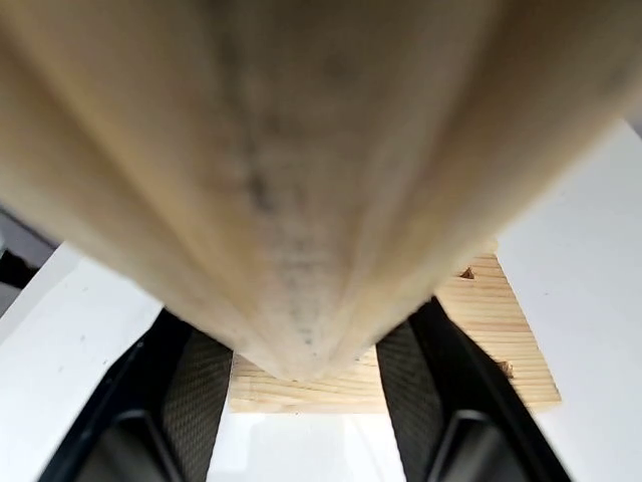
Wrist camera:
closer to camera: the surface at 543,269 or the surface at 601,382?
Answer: surface at 601,382
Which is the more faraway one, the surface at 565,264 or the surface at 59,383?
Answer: surface at 565,264
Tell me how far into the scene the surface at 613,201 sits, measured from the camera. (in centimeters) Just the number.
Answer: 38
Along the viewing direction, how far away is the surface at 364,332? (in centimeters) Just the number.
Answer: 7
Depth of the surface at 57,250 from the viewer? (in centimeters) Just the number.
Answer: 25
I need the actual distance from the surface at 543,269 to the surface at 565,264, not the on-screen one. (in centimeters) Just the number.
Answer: 3
